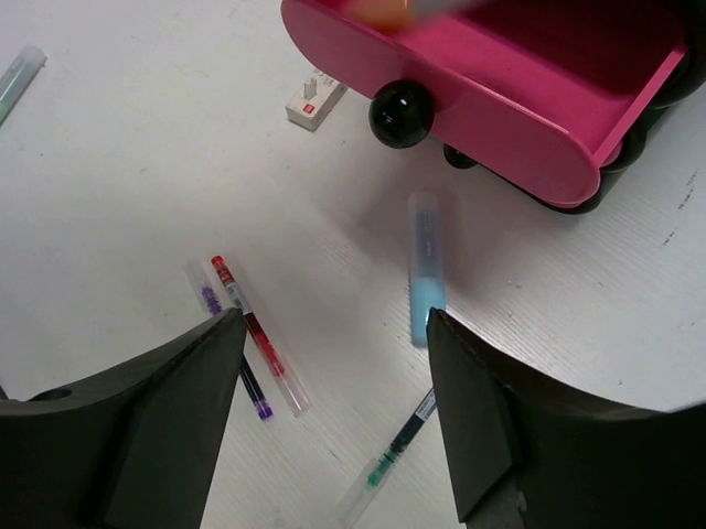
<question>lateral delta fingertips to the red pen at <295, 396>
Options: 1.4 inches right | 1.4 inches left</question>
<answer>1.4 inches left</answer>
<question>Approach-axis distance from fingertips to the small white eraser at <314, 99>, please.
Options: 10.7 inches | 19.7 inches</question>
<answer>10.7 inches</answer>
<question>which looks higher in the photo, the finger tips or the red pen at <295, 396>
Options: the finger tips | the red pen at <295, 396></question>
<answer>the finger tips</answer>
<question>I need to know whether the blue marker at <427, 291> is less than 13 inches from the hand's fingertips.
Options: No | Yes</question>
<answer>Yes</answer>
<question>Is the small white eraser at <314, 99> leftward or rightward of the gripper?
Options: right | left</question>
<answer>left</answer>
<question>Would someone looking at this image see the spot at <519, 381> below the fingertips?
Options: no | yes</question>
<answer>yes</answer>
